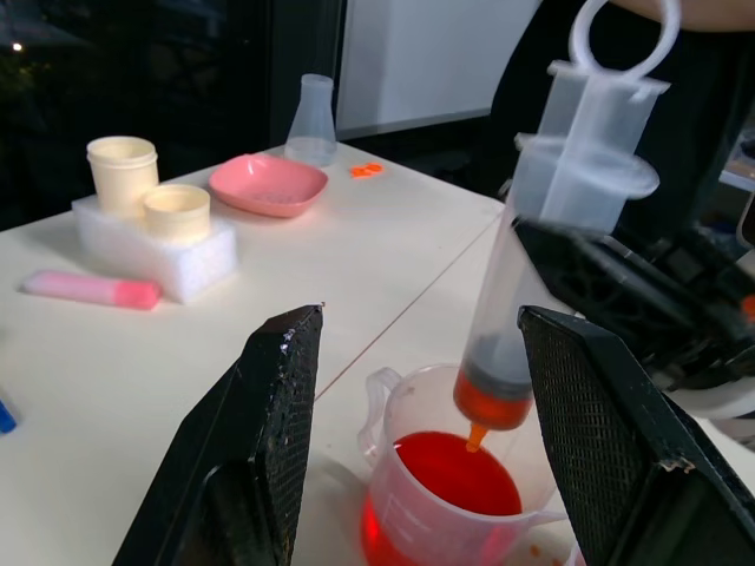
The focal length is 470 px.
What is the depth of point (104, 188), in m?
0.43
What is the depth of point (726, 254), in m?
0.16
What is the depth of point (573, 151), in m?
0.15
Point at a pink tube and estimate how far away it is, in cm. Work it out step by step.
Pixel: (87, 290)
Opposite edges: (22, 281), (160, 297)
Size in pixels = √((160 - 22)² + (297 - 281)²) = 139 px
Actual size ≈ 12.4 cm
Distance = focal length × actual size / size in pixels = 470 × 12.4 / 139 = 41.9 cm
